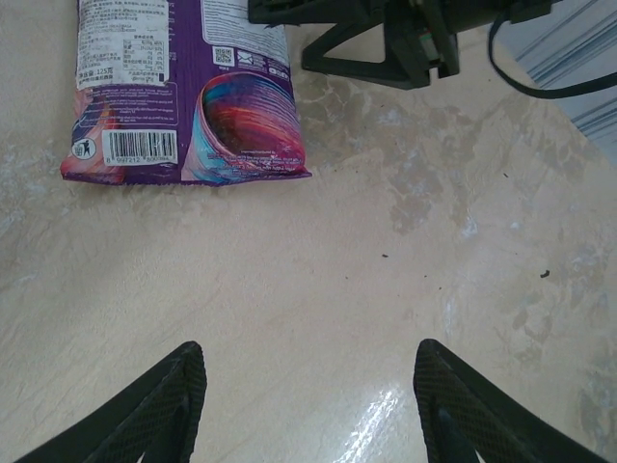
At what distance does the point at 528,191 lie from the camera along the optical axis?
0.314 m

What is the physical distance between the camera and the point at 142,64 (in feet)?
0.652

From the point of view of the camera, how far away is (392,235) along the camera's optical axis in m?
0.262

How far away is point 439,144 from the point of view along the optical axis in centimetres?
29.4

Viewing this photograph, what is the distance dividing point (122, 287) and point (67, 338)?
0.035 meters

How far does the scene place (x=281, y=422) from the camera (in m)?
0.211

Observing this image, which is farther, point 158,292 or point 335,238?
point 335,238

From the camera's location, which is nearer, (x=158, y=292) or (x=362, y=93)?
(x=158, y=292)

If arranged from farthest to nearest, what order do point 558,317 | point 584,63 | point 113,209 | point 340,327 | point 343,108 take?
point 584,63, point 558,317, point 343,108, point 340,327, point 113,209

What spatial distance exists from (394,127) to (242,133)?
0.422 feet

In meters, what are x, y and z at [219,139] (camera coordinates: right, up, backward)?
(-0.047, 0.049, -0.206)

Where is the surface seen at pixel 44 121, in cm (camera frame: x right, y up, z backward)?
(-14.5, 6.0, -20.8)

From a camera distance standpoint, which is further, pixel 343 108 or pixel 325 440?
pixel 343 108

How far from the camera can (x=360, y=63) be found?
246 mm

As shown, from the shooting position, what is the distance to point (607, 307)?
313 mm

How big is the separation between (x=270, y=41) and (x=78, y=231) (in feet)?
0.514

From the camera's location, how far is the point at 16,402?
0.578 feet

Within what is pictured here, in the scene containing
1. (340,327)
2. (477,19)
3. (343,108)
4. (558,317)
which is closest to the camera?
(477,19)

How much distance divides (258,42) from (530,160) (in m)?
0.250

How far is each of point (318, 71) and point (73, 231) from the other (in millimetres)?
186

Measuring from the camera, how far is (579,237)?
1.054 ft

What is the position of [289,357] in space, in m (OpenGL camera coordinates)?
(-0.009, -0.075, -0.221)

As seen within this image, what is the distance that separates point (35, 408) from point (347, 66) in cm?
26.1
